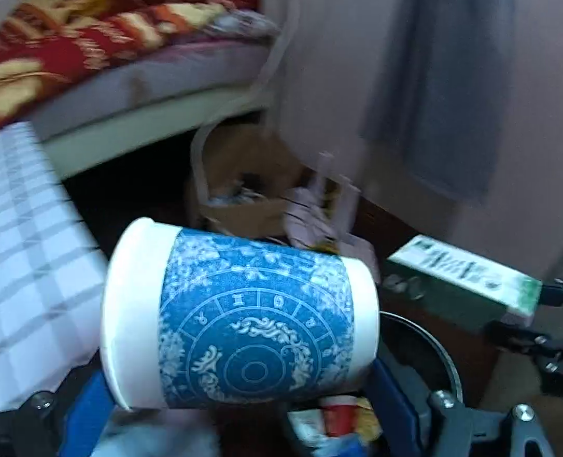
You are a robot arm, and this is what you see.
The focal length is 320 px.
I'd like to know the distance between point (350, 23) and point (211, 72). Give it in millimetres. Around 381 millimetres.
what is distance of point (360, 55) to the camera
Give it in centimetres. Around 71.2 centimetres.
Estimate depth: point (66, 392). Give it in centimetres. About 6.5 centimetres.
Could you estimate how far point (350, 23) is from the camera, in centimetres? About 67.8 centimetres.
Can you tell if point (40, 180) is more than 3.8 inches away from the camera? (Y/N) Y
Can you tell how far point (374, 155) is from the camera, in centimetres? Estimated at 83.1 centimetres.
